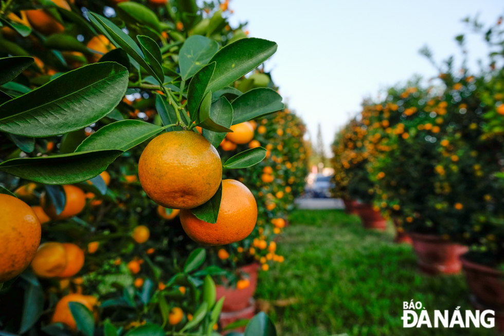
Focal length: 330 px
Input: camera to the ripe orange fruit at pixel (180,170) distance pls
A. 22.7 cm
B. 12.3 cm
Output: A. 22.7 cm
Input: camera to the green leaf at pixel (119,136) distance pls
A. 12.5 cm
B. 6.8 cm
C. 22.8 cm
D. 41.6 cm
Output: C. 22.8 cm
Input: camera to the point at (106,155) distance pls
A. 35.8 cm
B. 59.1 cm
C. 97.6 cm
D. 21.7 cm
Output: D. 21.7 cm
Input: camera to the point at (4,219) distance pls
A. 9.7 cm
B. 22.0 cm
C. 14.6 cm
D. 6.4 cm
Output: B. 22.0 cm
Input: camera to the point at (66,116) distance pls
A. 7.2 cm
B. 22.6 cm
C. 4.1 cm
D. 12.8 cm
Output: B. 22.6 cm
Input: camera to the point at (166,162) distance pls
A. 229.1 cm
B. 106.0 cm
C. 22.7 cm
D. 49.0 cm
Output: C. 22.7 cm
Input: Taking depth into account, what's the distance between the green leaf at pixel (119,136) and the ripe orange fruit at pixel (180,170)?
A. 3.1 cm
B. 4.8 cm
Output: B. 4.8 cm
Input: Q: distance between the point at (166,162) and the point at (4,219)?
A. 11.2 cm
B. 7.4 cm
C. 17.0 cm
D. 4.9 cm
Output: A. 11.2 cm
